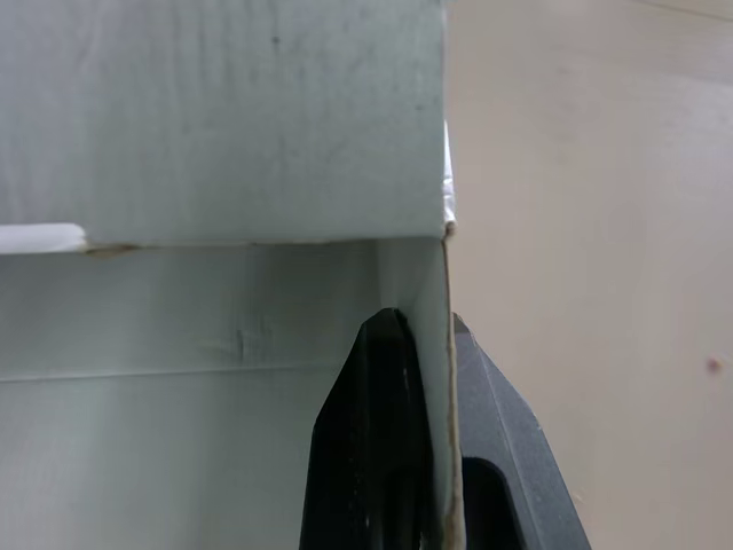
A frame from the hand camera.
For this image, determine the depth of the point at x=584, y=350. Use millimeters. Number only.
130
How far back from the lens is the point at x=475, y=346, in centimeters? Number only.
7.4
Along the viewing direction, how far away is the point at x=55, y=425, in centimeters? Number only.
11.9
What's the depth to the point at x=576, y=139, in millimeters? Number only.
155
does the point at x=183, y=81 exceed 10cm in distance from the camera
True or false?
false
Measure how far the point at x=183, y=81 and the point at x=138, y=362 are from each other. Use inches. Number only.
3.5
